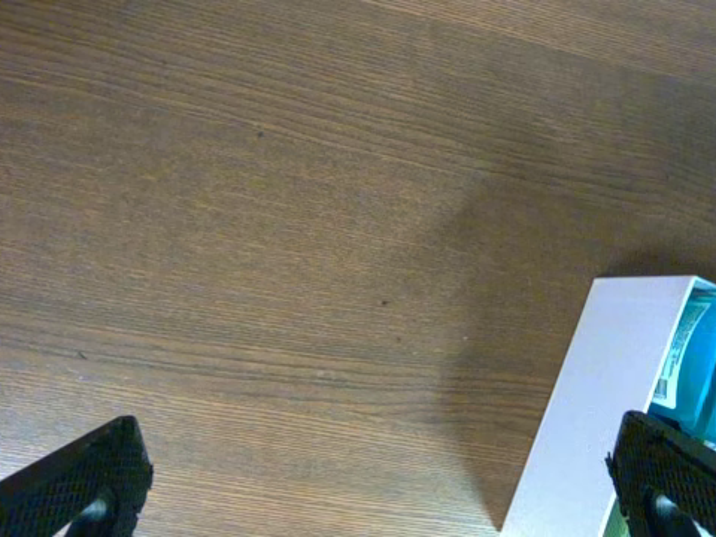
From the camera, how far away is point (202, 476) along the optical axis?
1.022 feet

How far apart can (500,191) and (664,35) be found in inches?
7.06

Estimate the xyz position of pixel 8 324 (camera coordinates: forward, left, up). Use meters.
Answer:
(0.308, 0.215, -0.035)

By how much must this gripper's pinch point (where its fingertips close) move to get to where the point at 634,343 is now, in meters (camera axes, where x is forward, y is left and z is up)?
(0.168, -0.152, -0.009)

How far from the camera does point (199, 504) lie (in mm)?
311

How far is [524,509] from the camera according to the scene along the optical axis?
0.31 meters

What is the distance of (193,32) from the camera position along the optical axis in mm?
324

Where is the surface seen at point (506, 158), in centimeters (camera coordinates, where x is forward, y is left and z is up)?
(33.5, -10.5, 7.7)

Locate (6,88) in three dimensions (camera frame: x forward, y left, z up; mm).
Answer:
(315, 221, 113)

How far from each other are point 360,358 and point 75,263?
19.0 centimetres

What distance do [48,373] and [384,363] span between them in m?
0.21

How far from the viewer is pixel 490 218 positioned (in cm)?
33.2

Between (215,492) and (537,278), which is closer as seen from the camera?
(215,492)

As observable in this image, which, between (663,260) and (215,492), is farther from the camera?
(663,260)

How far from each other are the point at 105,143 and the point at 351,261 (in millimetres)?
174

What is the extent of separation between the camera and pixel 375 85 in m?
0.33

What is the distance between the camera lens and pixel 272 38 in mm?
328

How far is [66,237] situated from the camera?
0.31 metres

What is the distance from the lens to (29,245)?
311 mm

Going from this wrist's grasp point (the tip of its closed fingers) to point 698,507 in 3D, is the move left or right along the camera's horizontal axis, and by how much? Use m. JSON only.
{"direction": "right", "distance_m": 0.046}

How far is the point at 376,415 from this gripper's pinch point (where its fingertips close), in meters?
0.23

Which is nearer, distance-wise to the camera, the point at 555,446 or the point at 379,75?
the point at 555,446

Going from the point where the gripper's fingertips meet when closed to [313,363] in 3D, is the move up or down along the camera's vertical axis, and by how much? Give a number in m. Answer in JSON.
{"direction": "down", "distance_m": 0.028}

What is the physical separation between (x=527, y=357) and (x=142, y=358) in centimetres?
25.4

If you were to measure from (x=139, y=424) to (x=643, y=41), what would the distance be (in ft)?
1.45
